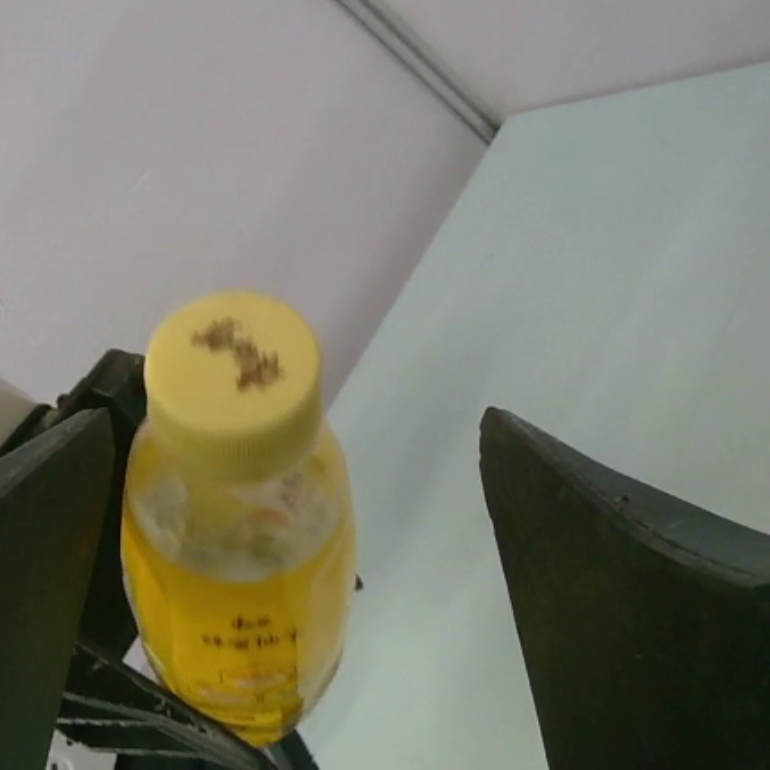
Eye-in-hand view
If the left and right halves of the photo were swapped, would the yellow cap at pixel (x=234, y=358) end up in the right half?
yes
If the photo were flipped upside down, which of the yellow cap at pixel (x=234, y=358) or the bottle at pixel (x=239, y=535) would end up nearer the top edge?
the bottle
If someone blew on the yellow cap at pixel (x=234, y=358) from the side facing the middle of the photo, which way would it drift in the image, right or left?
left
